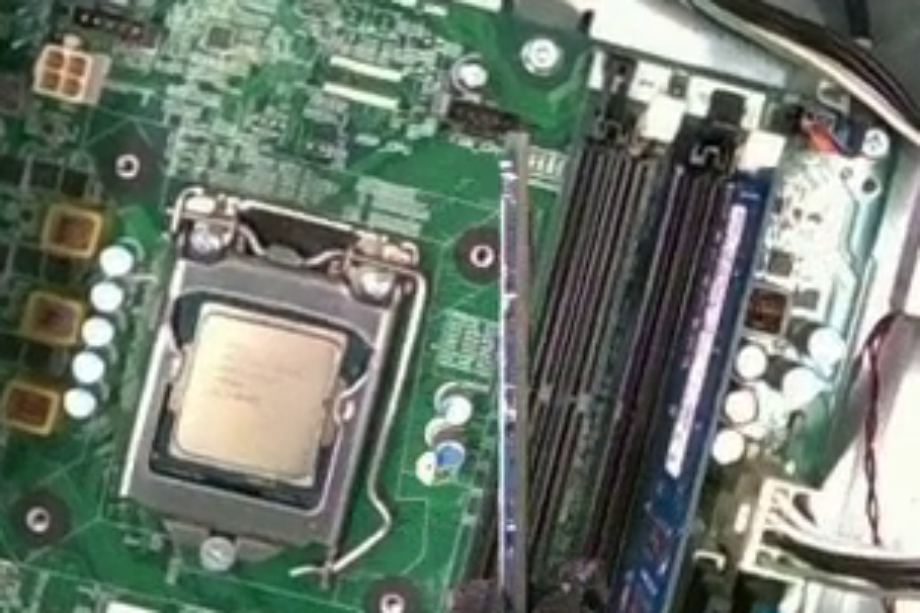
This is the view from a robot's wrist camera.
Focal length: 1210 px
the processor socket at (x=277, y=374) distance from viewpoint (m):
0.243
the processor socket at (x=277, y=374) measured width (m):
0.050
